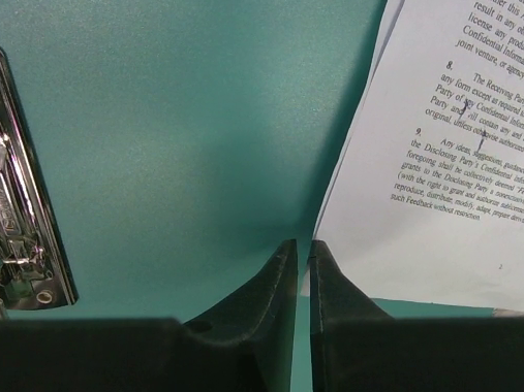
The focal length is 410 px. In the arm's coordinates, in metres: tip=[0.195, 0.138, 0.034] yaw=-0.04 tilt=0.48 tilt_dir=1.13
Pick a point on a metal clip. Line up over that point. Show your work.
Metal clip: pixel (29, 276)
Going straight down, the gripper lands at: (295, 222)
Error right in the picture ≈ -0.101 m
Error up in the picture ≈ -0.008 m
Picture right, in the arm's axes = (cos(yaw), sin(yaw)) = (cos(-0.04), sin(-0.04)) = (0.999, -0.040)
Picture up, in the arm's axes = (-sin(yaw), cos(yaw)) = (0.040, 0.999)
Move = error right × picture right + error up × picture up = -0.101 × (0.999, -0.040) + (-0.008) × (0.040, 0.999) = (-0.101, -0.004) m
Target = tip + move = (0.195, 0.138) + (-0.101, -0.004) = (0.094, 0.134) m
Distance to move = √((-0.101)² + (-0.004)²) = 0.101 m
Lined up already (within 0.02 m)? 0.101 ≥ 0.02, so no
